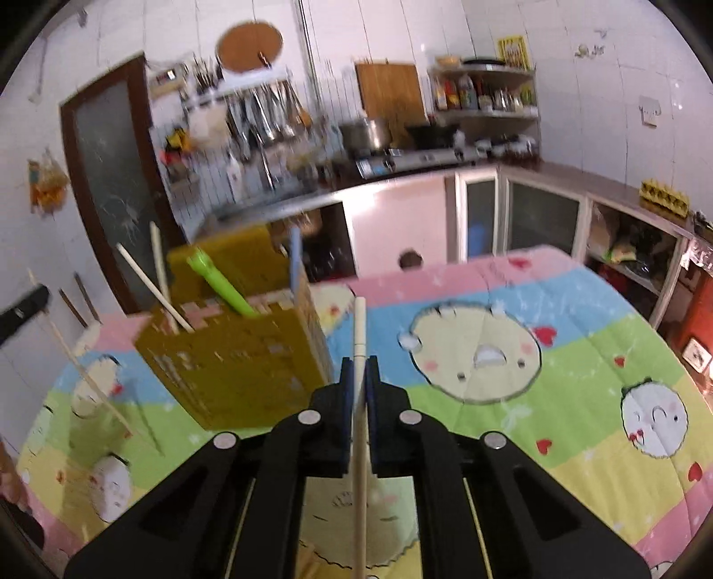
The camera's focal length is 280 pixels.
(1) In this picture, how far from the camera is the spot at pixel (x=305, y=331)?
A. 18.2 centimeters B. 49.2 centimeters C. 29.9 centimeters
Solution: A. 18.2 centimeters
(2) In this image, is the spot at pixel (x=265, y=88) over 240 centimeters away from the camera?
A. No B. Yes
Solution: A. No
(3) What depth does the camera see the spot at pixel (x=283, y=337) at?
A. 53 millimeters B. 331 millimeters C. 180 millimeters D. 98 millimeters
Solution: C. 180 millimeters
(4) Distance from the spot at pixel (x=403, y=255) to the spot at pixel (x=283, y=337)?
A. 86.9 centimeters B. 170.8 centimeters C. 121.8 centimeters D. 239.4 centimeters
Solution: C. 121.8 centimeters
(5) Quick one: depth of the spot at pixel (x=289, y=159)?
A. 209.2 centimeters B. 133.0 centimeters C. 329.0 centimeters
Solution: B. 133.0 centimeters
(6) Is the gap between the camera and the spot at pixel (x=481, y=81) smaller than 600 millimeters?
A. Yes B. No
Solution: B. No
